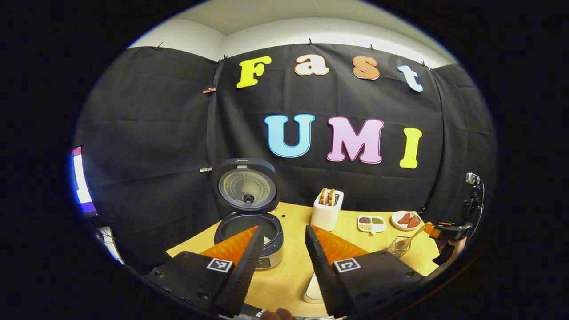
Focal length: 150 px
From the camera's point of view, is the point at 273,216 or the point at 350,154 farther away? point at 350,154
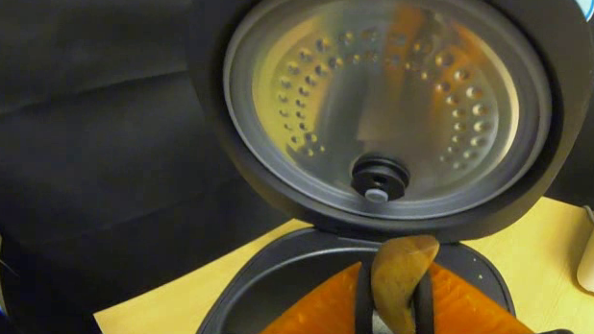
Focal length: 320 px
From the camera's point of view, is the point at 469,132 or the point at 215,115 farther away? point at 215,115
